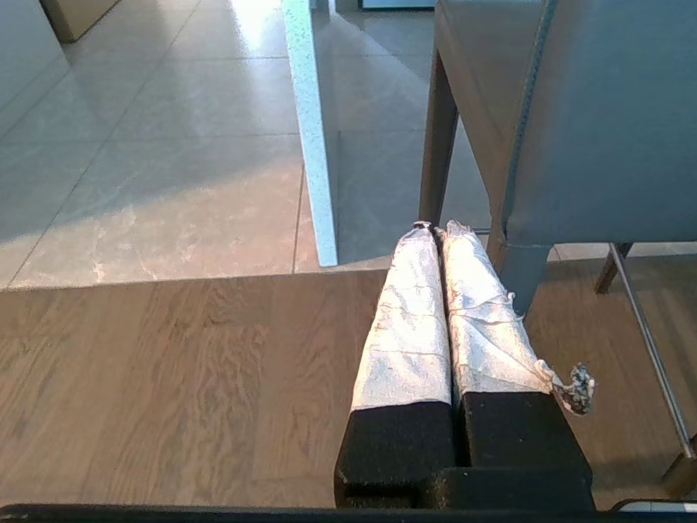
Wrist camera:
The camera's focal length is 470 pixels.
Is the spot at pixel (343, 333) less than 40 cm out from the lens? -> No.
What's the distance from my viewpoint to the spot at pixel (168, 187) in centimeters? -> 133.2 cm.
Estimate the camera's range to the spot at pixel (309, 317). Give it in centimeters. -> 98.4 cm.
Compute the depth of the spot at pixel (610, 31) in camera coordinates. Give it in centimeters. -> 21.8 cm.
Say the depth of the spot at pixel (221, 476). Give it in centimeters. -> 76.9 cm.
